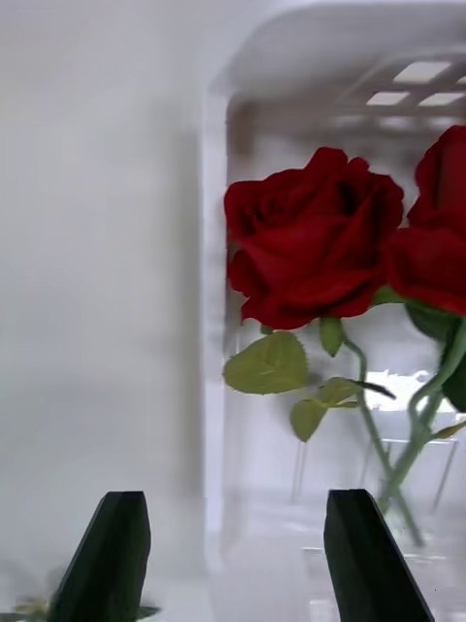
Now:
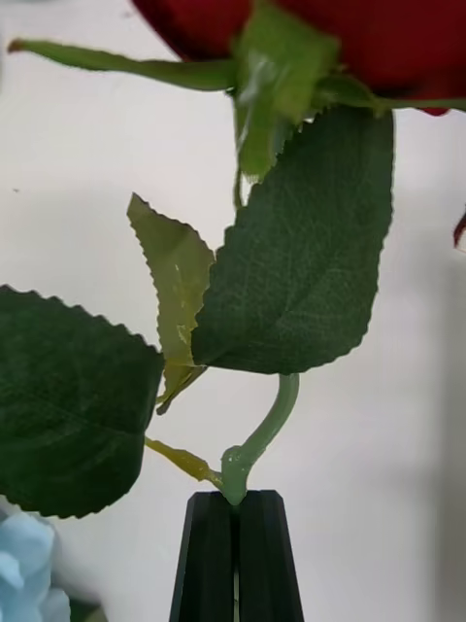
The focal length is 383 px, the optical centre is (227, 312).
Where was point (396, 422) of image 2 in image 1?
[139, 291]
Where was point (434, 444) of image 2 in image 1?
[175, 315]
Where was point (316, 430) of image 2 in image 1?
[68, 290]
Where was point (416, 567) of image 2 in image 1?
[165, 418]
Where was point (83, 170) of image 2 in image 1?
out of view
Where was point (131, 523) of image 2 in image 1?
out of view
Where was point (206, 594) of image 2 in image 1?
moved
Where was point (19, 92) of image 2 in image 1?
out of view
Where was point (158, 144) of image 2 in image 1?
out of view
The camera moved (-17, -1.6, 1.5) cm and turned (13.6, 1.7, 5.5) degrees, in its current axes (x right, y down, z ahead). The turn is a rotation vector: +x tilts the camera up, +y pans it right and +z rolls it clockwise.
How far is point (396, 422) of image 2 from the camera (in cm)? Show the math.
Match in image 1: (139, 291)
Lens distortion: small
Without the rotation = (139, 291) rotated by (-13.6, -1.7, -5.5) degrees = (128, 392)
Parallax in x = 128 - 396 = -268 px
Pixels from centre = 128 - 227 = -99 px
Depth = (focal length * move right - pixels from centre * move ahead) / parallax = (383 * (-17) - (-99) * 1.5) / (-268) = (-6511 - (-148.5)) / (-268) = -6362.5 / (-268) = 23.7 cm
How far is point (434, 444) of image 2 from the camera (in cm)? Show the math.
Match in image 1: (175, 315)
Lens distortion: small
Without the rotation = (175, 315) rotated by (-13.6, -1.7, -5.5) degrees = (166, 414)
Parallax in x = 166 - 434 = -268 px
Pixels from centre = 166 - 227 = -61 px
Depth = (focal length * move right - pixels from centre * move ahead) / parallax = (383 * (-17) - (-61) * 1.5) / (-268) = (-6511 - (-91.5)) / (-268) = -6419.5 / (-268) = 24.0 cm
